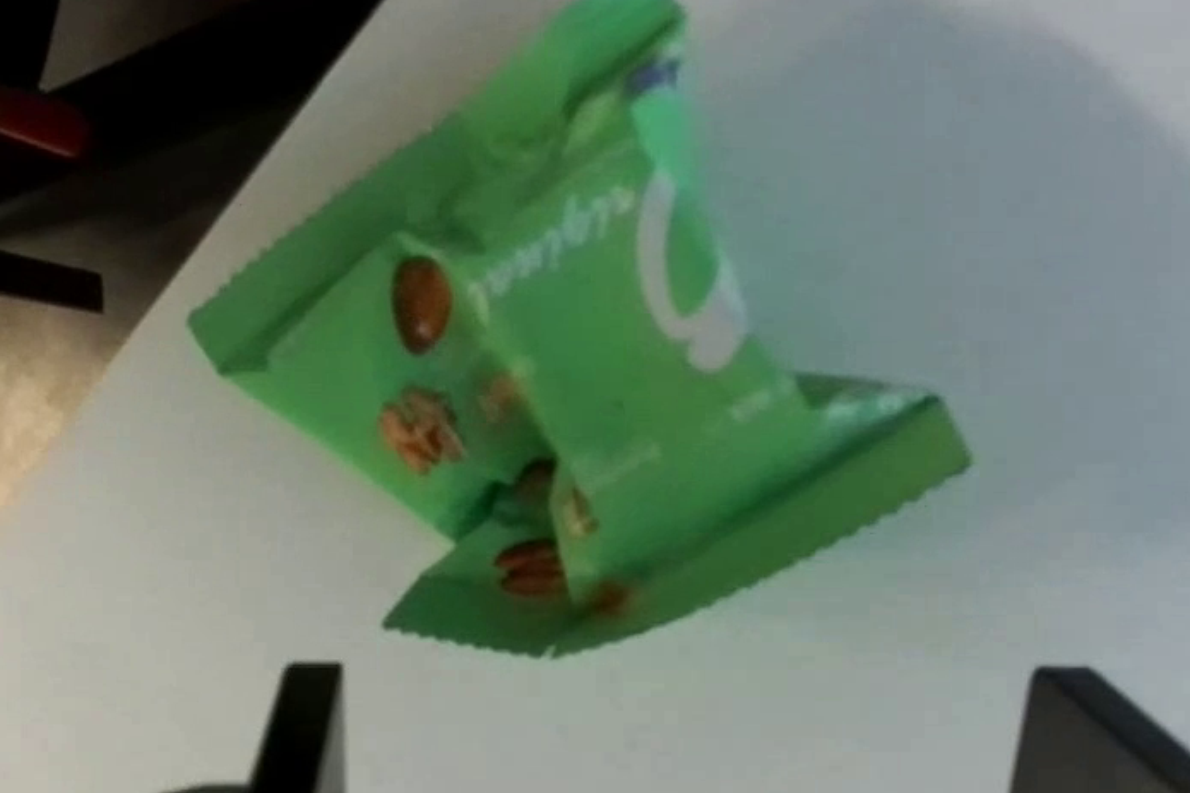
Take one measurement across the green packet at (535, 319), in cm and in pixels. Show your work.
True size ~ 8.5 cm
Endpoints: (417, 141), (720, 598)
Size in the image = sqrt((720 - 417)**2 + (598 - 141)**2) = 548 px
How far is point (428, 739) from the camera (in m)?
0.227
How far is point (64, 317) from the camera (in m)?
1.358
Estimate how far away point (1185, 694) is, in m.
0.179
